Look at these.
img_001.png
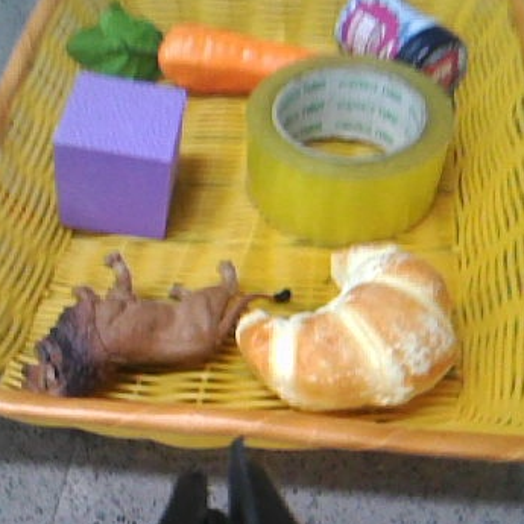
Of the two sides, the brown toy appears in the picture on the left.
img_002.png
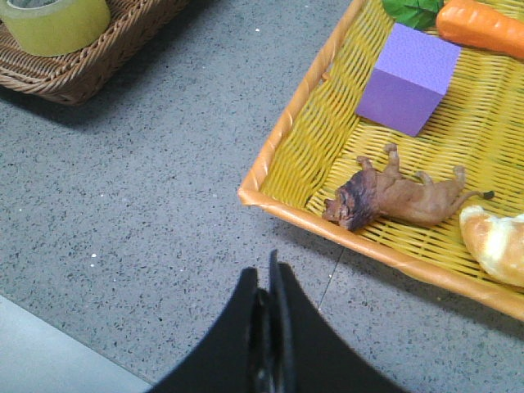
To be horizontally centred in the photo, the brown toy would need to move left.
